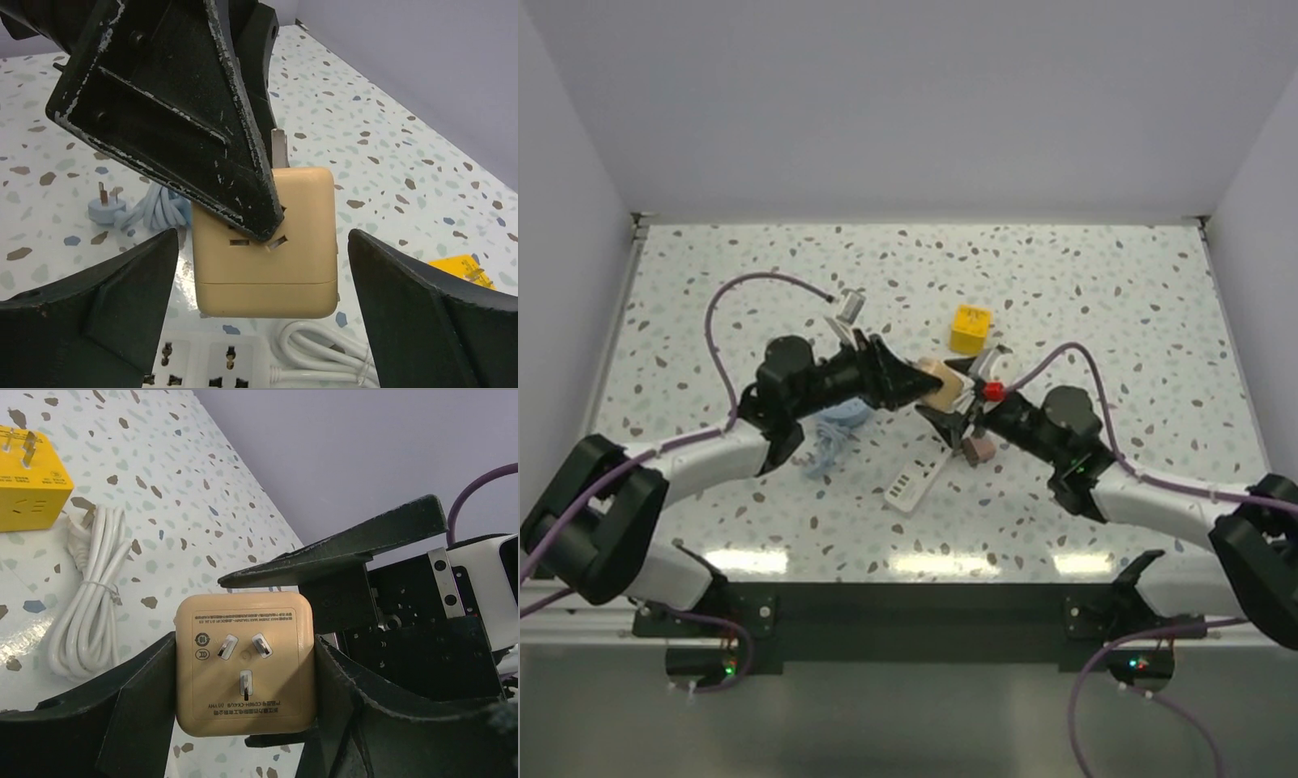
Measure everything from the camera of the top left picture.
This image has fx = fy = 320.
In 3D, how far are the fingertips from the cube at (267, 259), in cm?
3.2
